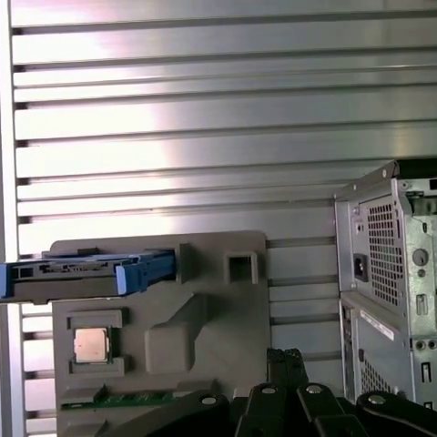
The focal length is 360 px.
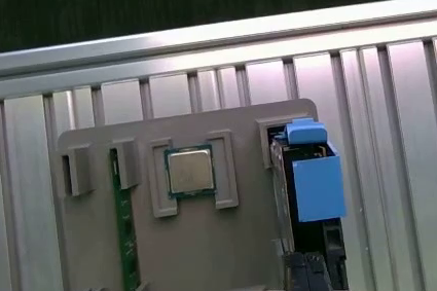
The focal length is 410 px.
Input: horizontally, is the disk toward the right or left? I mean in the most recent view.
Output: right
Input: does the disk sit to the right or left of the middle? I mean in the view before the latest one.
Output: left
